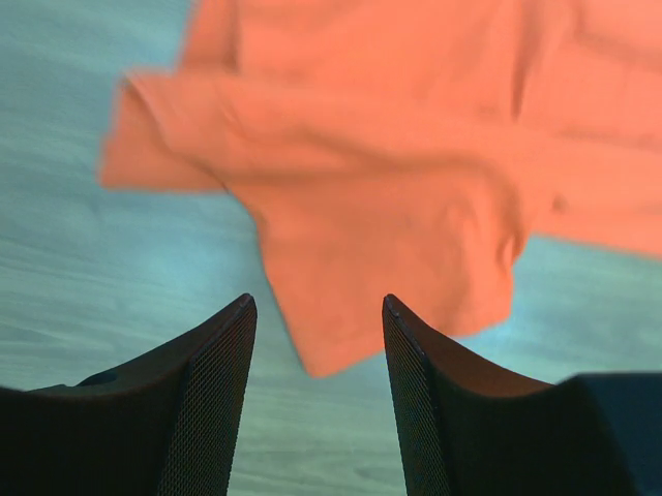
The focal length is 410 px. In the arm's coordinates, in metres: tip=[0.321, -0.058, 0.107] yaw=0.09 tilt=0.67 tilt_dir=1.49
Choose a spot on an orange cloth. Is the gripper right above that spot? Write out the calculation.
Orange cloth: at (396, 140)
Going straight down, the gripper lands at: (301, 251)
Error right in the image ~ 0.049 m
Error up in the image ~ 0.062 m
Image right, in the arm's axes = (cos(yaw), sin(yaw)) = (cos(0.09), sin(0.09)) = (0.996, 0.090)
Image up, in the arm's axes = (-sin(yaw), cos(yaw)) = (-0.090, 0.996)
Move = error right * image right + error up * image up = 0.049 * (0.996, 0.090) + 0.062 * (-0.090, 0.996) = (0.043, 0.066) m
New position = tip + move = (0.321, -0.058) + (0.043, 0.066) = (0.364, 0.008) m
Length of the move = sqrt(0.043**2 + 0.066**2) = 0.079 m
Lined up (within 0.02 m)? 0.079 >= 0.02, so no
